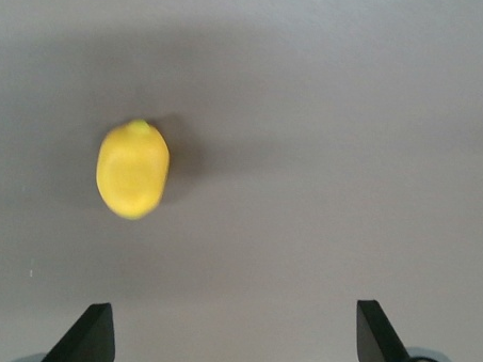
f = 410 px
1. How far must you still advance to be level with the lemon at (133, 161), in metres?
0.202 m
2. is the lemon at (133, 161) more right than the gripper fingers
No
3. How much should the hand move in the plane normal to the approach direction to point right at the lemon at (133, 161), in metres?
Left by 0.100 m, then up by 0.034 m
